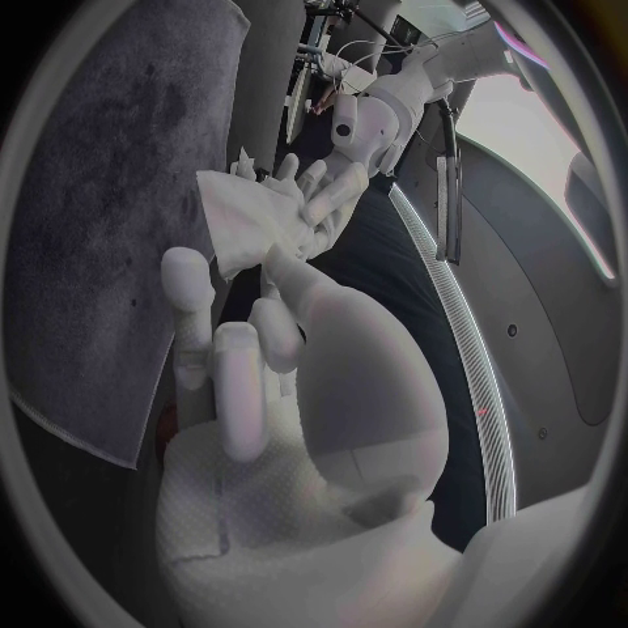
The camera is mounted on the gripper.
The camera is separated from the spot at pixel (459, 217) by 0.50m.
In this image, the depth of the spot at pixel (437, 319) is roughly 1.26m.
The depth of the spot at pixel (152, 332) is 0.14m.
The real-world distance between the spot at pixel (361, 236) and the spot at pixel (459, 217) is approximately 1.11m.
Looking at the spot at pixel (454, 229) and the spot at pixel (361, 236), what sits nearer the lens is the spot at pixel (454, 229).
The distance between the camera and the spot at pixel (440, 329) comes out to 1.21m.
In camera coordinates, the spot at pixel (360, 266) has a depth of 1.32m.
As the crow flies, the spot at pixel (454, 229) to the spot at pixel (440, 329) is 0.92m.
